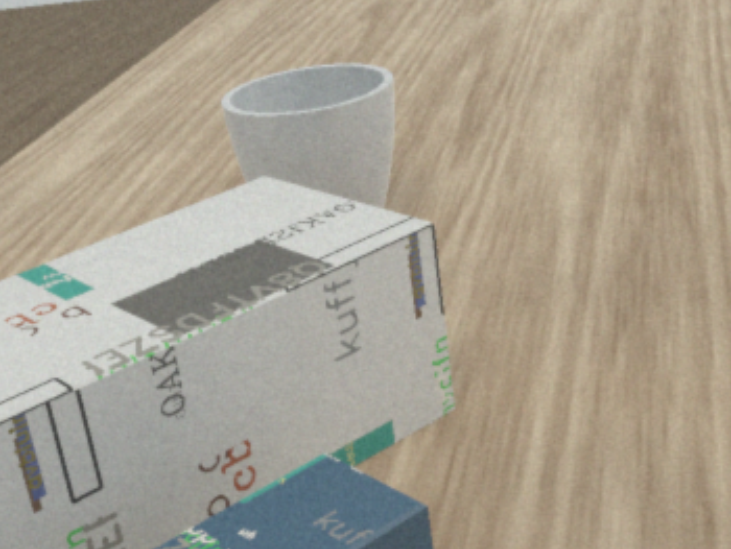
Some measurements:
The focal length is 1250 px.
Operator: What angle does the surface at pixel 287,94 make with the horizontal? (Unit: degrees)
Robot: About 86 degrees.
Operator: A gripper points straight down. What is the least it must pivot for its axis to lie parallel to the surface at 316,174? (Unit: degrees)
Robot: About 10 degrees.
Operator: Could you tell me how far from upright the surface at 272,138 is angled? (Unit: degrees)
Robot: About 4 degrees.
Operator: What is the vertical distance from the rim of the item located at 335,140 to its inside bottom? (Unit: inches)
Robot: About 1.9 in.
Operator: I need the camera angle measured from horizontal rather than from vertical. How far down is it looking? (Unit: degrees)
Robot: About 24 degrees.
